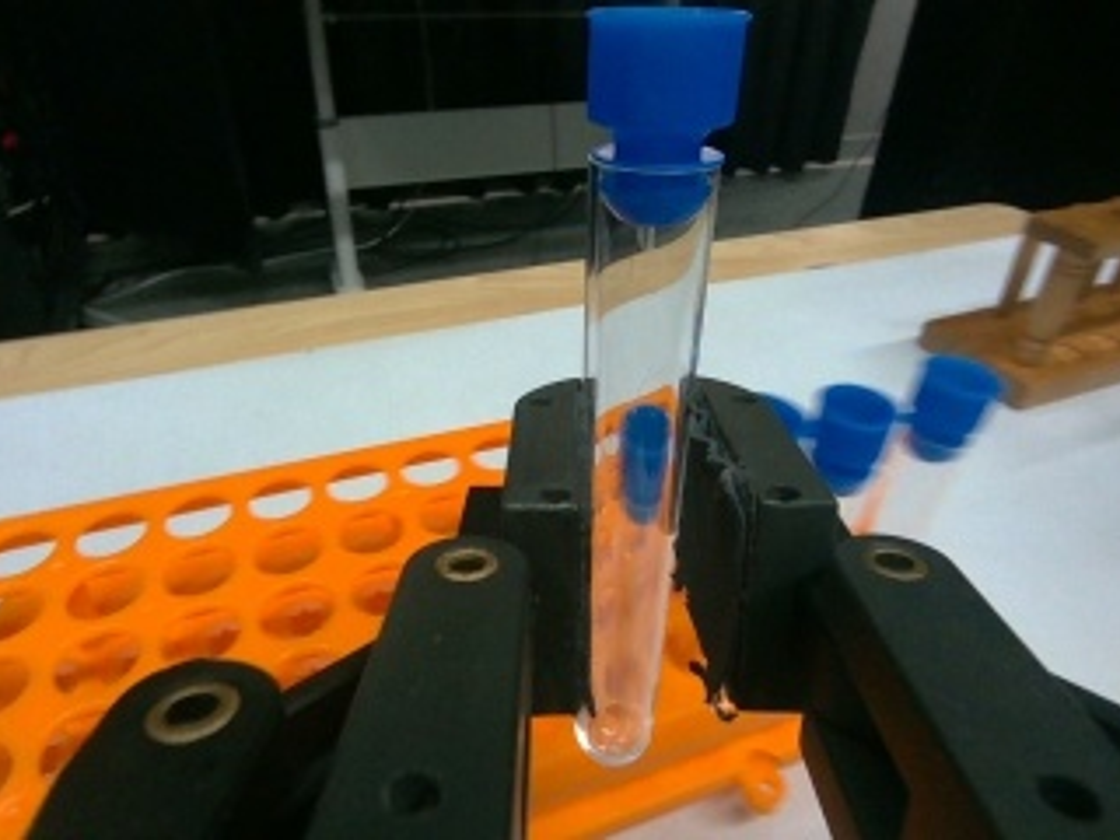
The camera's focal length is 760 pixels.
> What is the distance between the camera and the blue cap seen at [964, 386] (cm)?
Approximately 15.6 cm
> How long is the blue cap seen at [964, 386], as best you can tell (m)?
Approximately 0.022 m
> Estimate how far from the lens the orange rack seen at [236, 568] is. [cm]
Approximately 20.1 cm
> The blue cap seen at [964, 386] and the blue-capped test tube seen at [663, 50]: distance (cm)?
Approximately 12.3 cm
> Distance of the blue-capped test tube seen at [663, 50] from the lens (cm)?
Approximately 6.1 cm
